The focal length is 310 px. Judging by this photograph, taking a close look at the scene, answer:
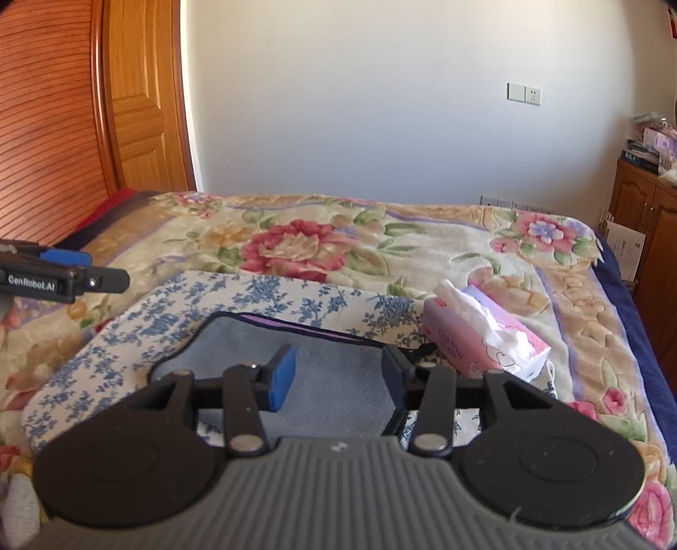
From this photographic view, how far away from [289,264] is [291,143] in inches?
49.43

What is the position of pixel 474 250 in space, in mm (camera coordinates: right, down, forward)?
(305, -61, 670)

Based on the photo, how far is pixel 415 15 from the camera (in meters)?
1.096

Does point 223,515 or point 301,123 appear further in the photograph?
point 301,123

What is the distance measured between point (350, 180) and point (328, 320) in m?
1.347

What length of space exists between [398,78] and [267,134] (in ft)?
2.668

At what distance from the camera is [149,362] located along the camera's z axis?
14.97 inches

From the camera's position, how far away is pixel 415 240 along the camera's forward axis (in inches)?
28.54

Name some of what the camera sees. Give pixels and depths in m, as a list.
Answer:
- pink tissue pack (482, 334): 0.311 m
- blue-flowered cloth (169, 313): 0.482 m
- bed (466, 246): 0.685 m

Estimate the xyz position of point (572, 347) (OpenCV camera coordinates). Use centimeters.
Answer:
(37.1, 11.4, 39.1)

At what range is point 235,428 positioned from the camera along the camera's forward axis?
0.060 m

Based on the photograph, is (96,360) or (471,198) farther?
(471,198)

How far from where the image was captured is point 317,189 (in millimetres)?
1763

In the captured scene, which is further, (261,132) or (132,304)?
(261,132)

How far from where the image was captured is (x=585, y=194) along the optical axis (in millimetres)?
1255

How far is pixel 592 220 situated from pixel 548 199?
12.55 inches

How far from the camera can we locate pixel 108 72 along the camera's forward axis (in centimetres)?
66.2

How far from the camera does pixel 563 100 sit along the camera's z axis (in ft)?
3.498
